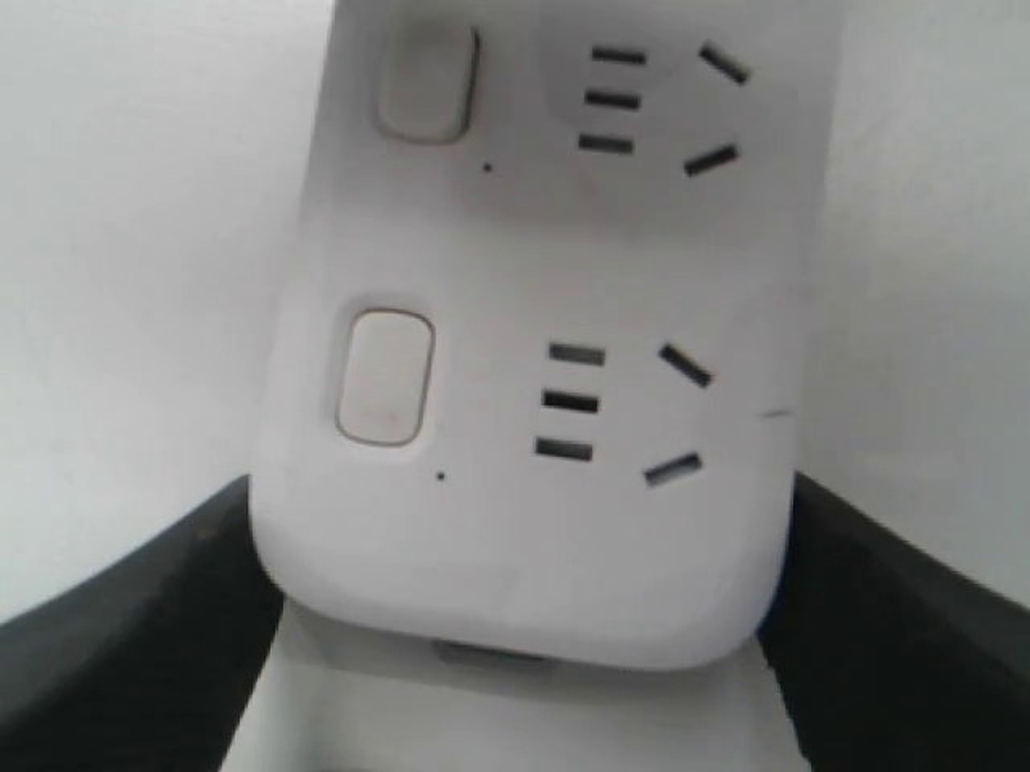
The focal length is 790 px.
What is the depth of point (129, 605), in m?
0.082
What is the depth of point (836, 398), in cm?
13.0
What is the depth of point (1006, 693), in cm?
7.0
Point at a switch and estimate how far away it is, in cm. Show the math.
Position in the image: (391, 341)
Edge pixels: (375, 442), (395, 310)
Apparent span = sqrt((395 - 375)**2 + (442 - 310)**2) = 134 px
Physical span ~ 1.7 cm
Depth = focal length * physical span / apparent span = 790 * 1.7 / 134 = 10.0 cm
